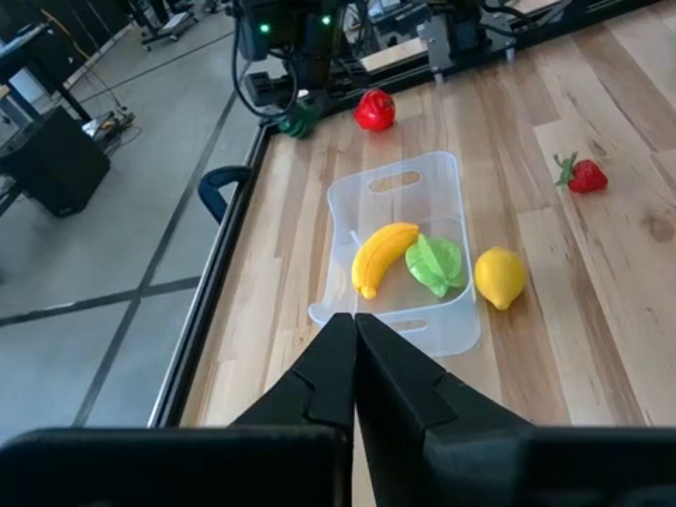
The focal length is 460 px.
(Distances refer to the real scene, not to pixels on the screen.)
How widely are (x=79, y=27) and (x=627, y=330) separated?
594.8cm

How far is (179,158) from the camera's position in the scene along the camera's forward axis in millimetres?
3267

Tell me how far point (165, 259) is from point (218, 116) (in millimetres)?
1593

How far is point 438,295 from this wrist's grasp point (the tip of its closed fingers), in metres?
0.338

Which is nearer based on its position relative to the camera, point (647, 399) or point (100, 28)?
point (647, 399)

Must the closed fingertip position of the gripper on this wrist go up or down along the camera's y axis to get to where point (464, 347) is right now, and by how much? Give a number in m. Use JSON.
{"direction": "down", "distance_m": 0.061}

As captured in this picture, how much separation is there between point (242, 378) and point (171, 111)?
4090mm

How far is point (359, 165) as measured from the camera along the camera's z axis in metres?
0.664

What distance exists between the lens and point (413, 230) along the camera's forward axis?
1.545ft

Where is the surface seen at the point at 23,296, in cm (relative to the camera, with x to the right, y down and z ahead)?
(-195.0, 26.6, 271.8)

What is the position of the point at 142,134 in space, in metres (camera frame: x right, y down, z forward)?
(-1.719, -1.047, 3.939)

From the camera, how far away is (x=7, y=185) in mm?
3175

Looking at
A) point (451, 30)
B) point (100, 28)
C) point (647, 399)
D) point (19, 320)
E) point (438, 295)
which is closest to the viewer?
point (647, 399)

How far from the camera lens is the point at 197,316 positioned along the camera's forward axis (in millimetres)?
553

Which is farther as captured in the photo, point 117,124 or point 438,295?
point 117,124

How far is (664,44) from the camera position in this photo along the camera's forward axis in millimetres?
576

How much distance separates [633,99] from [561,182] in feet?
0.500

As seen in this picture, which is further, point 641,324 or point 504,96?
point 504,96

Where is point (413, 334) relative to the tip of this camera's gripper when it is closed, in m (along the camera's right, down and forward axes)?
(0.064, 0.055, 0.316)

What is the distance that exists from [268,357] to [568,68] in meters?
0.544

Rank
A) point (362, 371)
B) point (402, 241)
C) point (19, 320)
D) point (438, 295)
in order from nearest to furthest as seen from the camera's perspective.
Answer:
point (362, 371) < point (438, 295) < point (402, 241) < point (19, 320)

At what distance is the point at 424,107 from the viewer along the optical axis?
702 millimetres

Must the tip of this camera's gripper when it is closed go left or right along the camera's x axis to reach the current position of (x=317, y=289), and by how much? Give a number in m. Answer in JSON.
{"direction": "left", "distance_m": 0.029}

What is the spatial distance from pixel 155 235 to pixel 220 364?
2.343 meters

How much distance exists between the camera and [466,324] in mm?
410

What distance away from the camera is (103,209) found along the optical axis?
3.163 metres

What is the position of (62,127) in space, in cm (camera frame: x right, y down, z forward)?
(-196.8, -90.0, 316.0)
